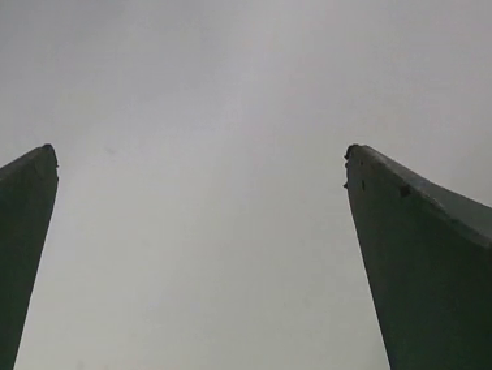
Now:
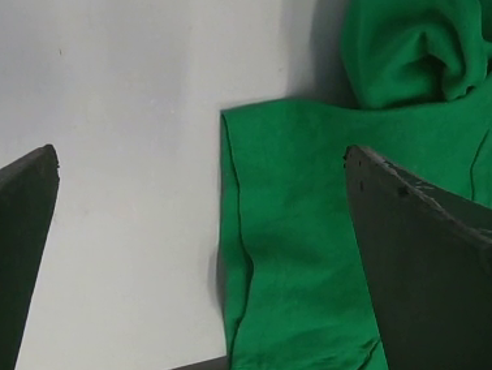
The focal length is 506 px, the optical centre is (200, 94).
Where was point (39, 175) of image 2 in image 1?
on the gripper
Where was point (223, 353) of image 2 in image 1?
out of view
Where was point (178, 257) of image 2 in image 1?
out of view
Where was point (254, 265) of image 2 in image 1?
out of view
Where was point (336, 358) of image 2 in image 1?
out of view
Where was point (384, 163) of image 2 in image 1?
on the gripper
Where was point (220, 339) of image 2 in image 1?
out of view
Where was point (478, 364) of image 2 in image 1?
on the gripper
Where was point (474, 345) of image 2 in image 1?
on the gripper
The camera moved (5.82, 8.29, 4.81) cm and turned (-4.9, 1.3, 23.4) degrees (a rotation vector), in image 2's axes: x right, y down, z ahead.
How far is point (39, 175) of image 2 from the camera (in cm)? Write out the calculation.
Match in image 1: it moves with the camera, so can't triangulate
Depth ≈ 13.2 cm
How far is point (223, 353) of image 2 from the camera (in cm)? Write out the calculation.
Match in image 1: out of view, so can't triangulate
Depth ≈ 29.1 cm
